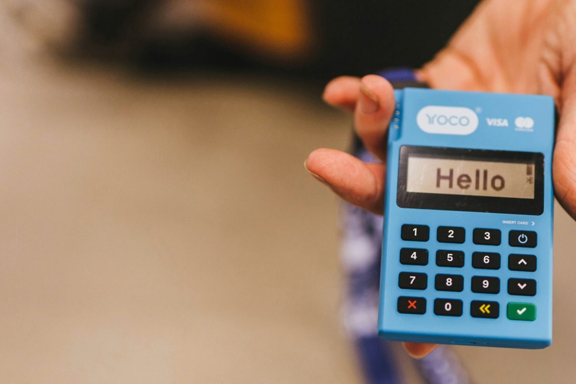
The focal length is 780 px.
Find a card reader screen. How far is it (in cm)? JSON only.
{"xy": [471, 180], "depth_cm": 31.0}
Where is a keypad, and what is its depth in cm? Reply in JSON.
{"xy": [466, 281], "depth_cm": 30.3}
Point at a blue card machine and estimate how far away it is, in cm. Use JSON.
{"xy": [469, 219], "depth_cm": 30.7}
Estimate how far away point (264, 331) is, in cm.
43.8
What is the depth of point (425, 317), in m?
0.297
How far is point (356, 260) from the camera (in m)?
0.446
